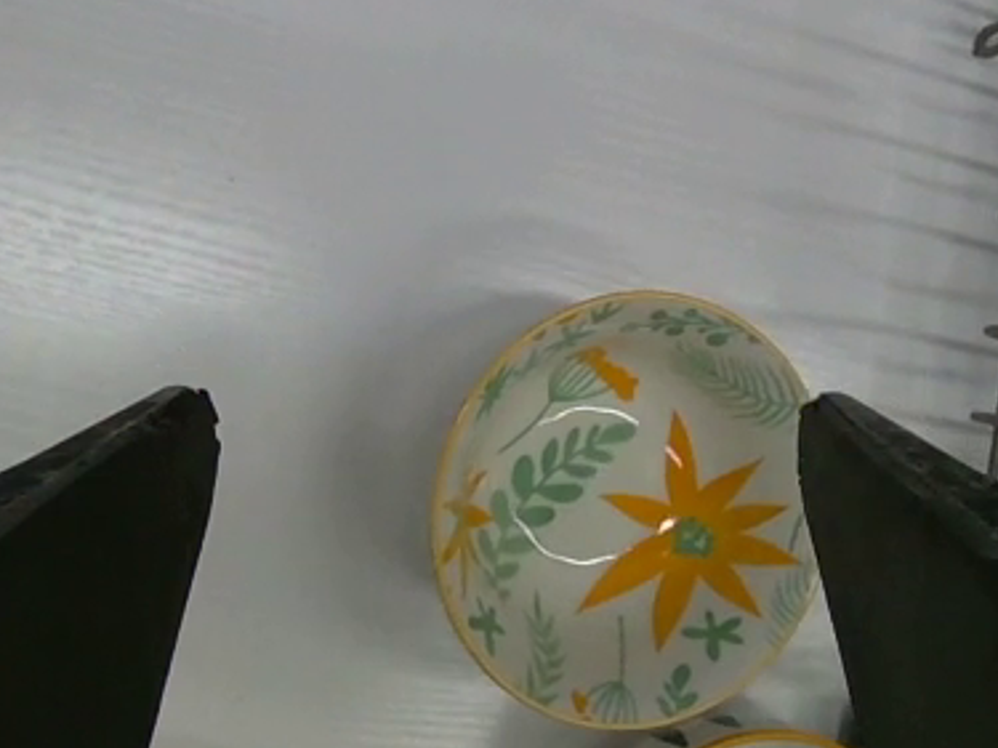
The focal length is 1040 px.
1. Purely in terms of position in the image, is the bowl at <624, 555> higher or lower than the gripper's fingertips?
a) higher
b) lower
b) lower
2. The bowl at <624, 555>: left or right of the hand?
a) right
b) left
a) right
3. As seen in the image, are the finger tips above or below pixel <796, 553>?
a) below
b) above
b) above
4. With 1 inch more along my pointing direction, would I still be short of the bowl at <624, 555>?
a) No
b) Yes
b) Yes
